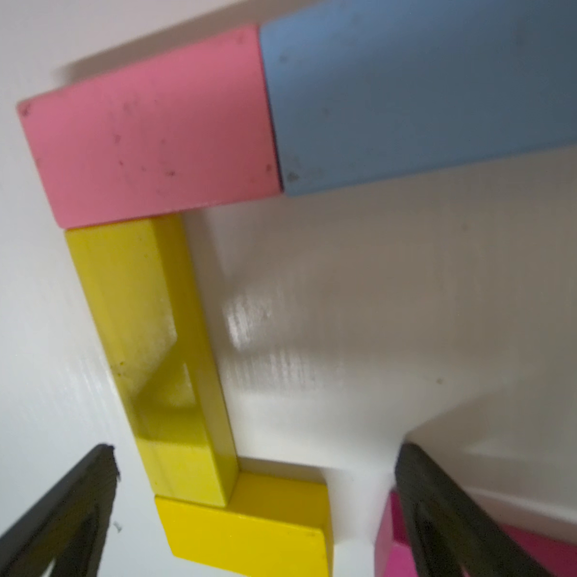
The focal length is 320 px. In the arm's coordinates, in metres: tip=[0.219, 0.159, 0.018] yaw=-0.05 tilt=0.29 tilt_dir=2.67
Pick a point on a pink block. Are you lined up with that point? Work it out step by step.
Pink block: at (151, 149)
Spot straight below the gripper: (263, 435)
Error right in the picture: about -0.022 m
Error up in the picture: about 0.082 m
Picture right, in the arm's axes = (cos(yaw), sin(yaw)) = (cos(-0.05), sin(-0.05)) = (0.999, -0.050)
Picture up, in the arm's axes = (-sin(yaw), cos(yaw)) = (0.050, 0.999)
Move = error right * picture right + error up * picture up = -0.022 * (0.999, -0.050) + 0.082 * (0.050, 0.999) = (-0.018, 0.083) m
Target = tip + move = (0.219, 0.159) + (-0.018, 0.083) = (0.201, 0.242) m
Distance to move = sqrt((-0.018)^2 + 0.083^2) = 0.085 m
Lined up (within 0.02 m)? 0.085 >= 0.02, so no
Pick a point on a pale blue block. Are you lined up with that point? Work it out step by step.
Pale blue block: at (475, 85)
Spot straight below the gripper: (263, 435)
Error right in the picture: about 0.038 m
Error up in the picture: about 0.090 m
Picture right, in the arm's axes = (cos(yaw), sin(yaw)) = (cos(-0.05), sin(-0.05)) = (0.999, -0.050)
Picture up, in the arm's axes = (-sin(yaw), cos(yaw)) = (0.050, 0.999)
Move = error right * picture right + error up * picture up = 0.038 * (0.999, -0.050) + 0.090 * (0.050, 0.999) = (0.042, 0.088) m
Target = tip + move = (0.219, 0.159) + (0.042, 0.088) = (0.261, 0.247) m
Distance to move = sqrt(0.042^2 + 0.088^2) = 0.098 m
Lined up (within 0.02 m)? 0.098 >= 0.02, so no
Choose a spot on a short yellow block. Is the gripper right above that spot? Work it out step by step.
Short yellow block: at (245, 530)
Spot straight below the gripper: (263, 435)
Error right in the picture: about -0.003 m
Error up in the picture: about -0.026 m
Picture right, in the arm's axes = (cos(yaw), sin(yaw)) = (cos(-0.05), sin(-0.05)) = (0.999, -0.050)
Picture up, in the arm's axes = (-sin(yaw), cos(yaw)) = (0.050, 0.999)
Move = error right * picture right + error up * picture up = -0.003 * (0.999, -0.050) + (-0.026) * (0.050, 0.999) = (-0.004, -0.026) m
Target = tip + move = (0.219, 0.159) + (-0.004, -0.026) = (0.215, 0.133) m
Distance to move = sqrt((-0.004)^2 + (-0.026)^2) = 0.026 m
Lined up (within 0.02 m)? 0.026 >= 0.02, so no
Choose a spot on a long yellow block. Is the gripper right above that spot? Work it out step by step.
Long yellow block: at (151, 350)
Spot straight below the gripper: (263, 435)
Error right in the picture: about -0.031 m
Error up in the picture: about 0.032 m
Picture right, in the arm's axes = (cos(yaw), sin(yaw)) = (cos(-0.05), sin(-0.05)) = (0.999, -0.050)
Picture up, in the arm's axes = (-sin(yaw), cos(yaw)) = (0.050, 0.999)
Move = error right * picture right + error up * picture up = -0.031 * (0.999, -0.050) + 0.032 * (0.050, 0.999) = (-0.029, 0.034) m
Target = tip + move = (0.219, 0.159) + (-0.029, 0.034) = (0.190, 0.193) m
Distance to move = sqrt((-0.029)^2 + 0.034^2) = 0.045 m
Lined up (within 0.02 m)? 0.045 >= 0.02, so no
